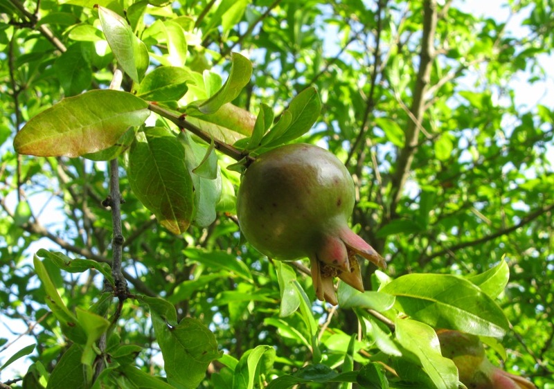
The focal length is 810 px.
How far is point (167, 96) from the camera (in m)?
0.388
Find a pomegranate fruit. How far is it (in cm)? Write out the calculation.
Position in the image: (303, 214)
Opposite edges: (262, 154), (360, 290)
Size in pixels = √((360 - 262)² + (290 - 154)²) = 168 px
Physical size ≈ 7.1 cm
Depth = focal length × physical size / size in pixels = 810 × 7.1 / 168 = 34.2 cm
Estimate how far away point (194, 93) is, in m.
0.457
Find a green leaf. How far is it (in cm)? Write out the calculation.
Position in the image: (81, 124)
Opposite edges: (14, 145), (147, 104)
Size in pixels = √((147 - 14)² + (145 - 104)²) = 139 px
Physical size ≈ 5.8 cm
Depth = focal length × physical size / size in pixels = 810 × 5.8 / 139 = 33.8 cm
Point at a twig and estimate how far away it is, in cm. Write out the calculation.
Position in the image: (201, 133)
Opposite edges: (148, 104), (252, 161)
Size in pixels = √((252 - 148)² + (161 - 104)²) = 119 px
Physical size ≈ 5.4 cm
Depth = focal length × physical size / size in pixels = 810 × 5.4 / 119 = 36.8 cm
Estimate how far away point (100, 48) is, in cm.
48.1
